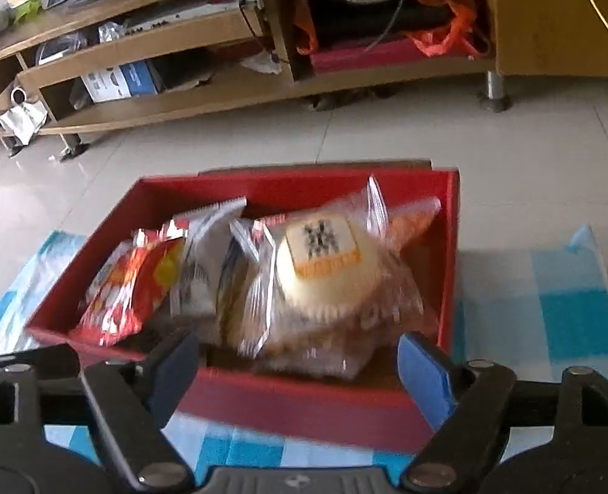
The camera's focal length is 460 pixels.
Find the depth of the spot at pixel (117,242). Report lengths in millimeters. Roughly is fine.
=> 377 millimeters
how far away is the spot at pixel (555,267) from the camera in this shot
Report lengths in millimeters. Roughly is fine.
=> 307 millimeters
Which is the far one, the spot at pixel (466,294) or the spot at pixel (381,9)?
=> The spot at pixel (381,9)
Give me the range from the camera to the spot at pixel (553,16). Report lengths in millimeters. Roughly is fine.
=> 616 millimeters
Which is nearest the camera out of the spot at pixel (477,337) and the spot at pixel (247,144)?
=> The spot at pixel (477,337)
